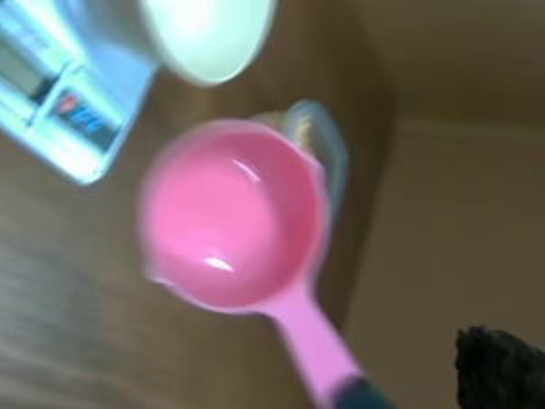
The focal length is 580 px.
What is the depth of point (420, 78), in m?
1.004
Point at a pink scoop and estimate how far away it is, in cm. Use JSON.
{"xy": [232, 203], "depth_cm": 25.8}
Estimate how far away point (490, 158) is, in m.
1.031
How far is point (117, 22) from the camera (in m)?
0.350
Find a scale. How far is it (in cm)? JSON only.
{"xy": [29, 63], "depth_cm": 36.3}
